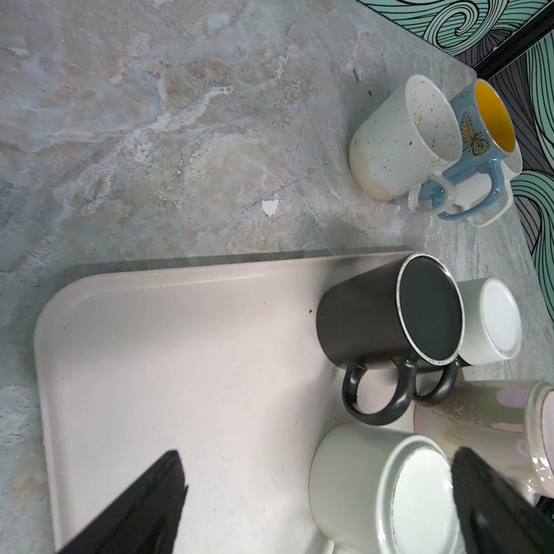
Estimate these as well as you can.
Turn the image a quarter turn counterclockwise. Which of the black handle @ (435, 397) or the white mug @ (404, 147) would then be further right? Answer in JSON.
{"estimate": "the black handle"}
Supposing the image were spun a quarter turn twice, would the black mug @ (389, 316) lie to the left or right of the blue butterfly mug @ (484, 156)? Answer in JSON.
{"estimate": "right"}
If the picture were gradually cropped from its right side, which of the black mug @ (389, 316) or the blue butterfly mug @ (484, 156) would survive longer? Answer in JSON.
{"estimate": "the black mug"}
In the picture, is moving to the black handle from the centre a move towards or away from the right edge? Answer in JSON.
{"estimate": "towards"}
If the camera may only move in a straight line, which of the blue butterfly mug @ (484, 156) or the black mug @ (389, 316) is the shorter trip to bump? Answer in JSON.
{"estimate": "the black mug"}
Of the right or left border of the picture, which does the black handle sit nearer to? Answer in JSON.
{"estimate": "right"}
